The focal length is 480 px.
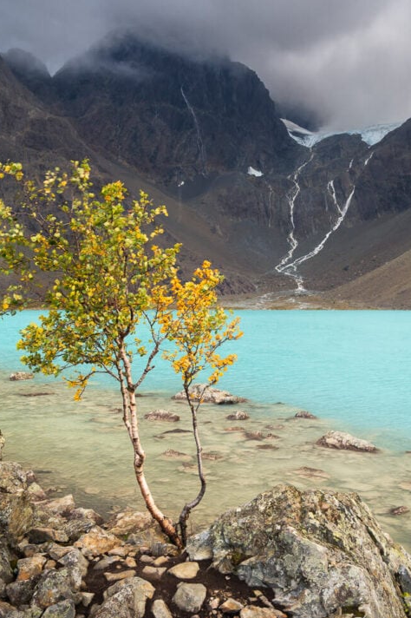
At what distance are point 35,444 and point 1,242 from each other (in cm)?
1720

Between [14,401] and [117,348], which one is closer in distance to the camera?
[117,348]

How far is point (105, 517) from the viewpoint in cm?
1550

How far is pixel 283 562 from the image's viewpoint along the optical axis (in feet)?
28.2

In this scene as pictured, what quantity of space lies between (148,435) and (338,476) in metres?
10.8

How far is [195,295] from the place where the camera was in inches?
471

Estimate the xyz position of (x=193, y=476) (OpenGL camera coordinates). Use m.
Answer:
(-0.47, -6.88, -19.47)

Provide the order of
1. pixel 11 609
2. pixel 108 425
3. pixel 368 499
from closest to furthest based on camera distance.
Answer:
pixel 11 609 < pixel 368 499 < pixel 108 425

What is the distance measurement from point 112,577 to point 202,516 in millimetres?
7069

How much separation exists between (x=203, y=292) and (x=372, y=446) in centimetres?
1644

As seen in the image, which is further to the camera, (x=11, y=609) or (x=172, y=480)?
(x=172, y=480)

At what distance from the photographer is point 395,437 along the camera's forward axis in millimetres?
26927

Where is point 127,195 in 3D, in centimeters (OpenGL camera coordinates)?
(-178, 256, -1113)

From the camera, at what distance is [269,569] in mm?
8599

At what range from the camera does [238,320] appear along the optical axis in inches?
490

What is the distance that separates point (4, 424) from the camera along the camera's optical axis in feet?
93.3

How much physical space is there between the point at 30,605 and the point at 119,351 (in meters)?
5.68

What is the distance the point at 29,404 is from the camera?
111 ft

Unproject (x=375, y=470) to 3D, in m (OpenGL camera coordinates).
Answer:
(7.55, -7.15, -20.65)

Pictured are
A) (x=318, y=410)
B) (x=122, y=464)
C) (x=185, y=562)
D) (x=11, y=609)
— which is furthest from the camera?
(x=318, y=410)

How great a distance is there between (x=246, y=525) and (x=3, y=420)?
23948 millimetres

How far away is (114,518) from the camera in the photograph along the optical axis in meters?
14.2

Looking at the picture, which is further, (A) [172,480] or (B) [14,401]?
(B) [14,401]
